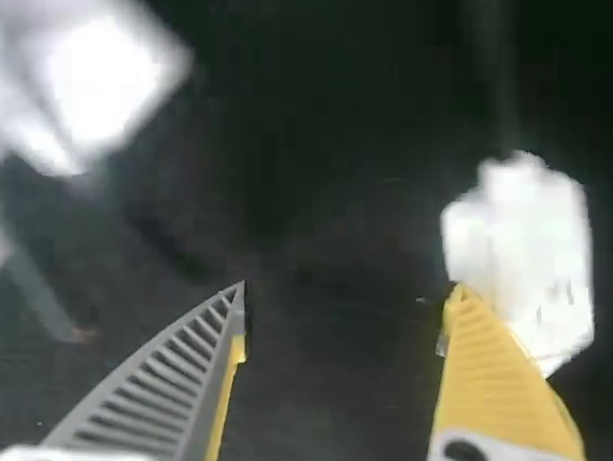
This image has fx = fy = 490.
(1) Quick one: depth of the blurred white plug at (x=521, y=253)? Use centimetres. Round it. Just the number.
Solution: 14
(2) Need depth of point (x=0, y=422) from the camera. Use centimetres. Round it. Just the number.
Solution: 16
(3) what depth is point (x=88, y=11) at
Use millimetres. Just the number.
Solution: 104
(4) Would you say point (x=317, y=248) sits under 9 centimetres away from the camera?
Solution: No
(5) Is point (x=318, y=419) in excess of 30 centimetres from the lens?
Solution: No
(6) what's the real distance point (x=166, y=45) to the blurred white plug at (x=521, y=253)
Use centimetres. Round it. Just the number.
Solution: 11
